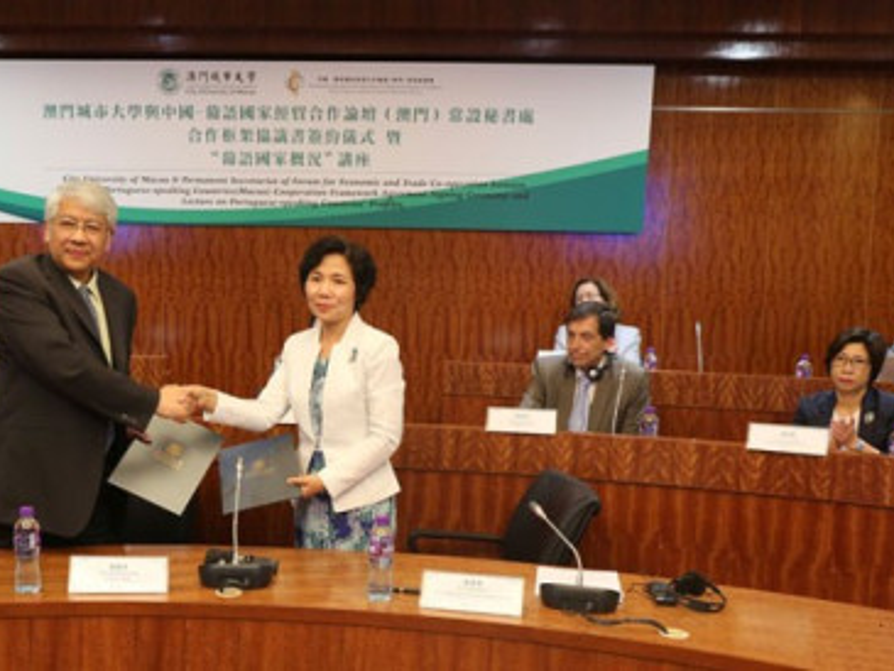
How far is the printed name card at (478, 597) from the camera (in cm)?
161.4
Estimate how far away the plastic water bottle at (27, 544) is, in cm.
166.9
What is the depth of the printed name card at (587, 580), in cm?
175.1
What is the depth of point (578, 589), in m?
1.590
